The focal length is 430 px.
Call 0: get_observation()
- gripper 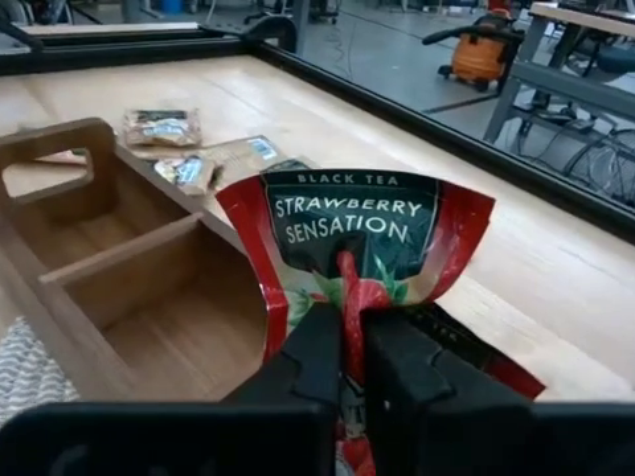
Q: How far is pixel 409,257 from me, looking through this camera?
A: 9.4cm
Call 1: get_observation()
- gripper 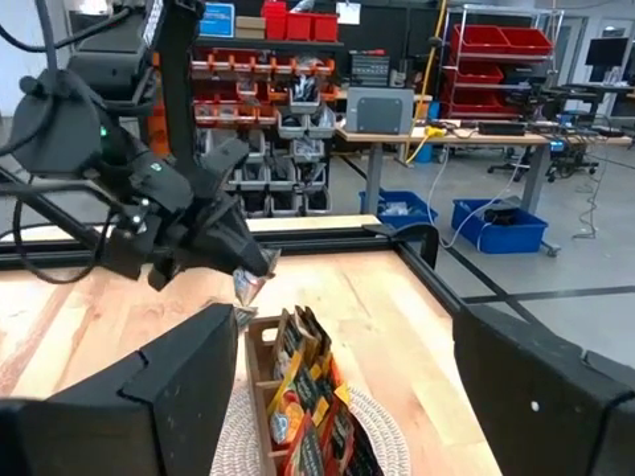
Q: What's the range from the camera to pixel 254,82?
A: 218.6cm
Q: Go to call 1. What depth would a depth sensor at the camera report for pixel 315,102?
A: 215.3cm
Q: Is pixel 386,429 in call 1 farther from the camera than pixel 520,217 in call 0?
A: Yes
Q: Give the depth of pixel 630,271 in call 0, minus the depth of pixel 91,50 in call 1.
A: -5.8cm
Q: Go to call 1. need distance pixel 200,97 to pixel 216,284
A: 179.5cm
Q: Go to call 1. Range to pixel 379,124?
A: 224.7cm
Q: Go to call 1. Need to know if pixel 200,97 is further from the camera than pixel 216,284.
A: Yes
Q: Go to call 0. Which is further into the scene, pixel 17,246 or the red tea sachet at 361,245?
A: Pixel 17,246
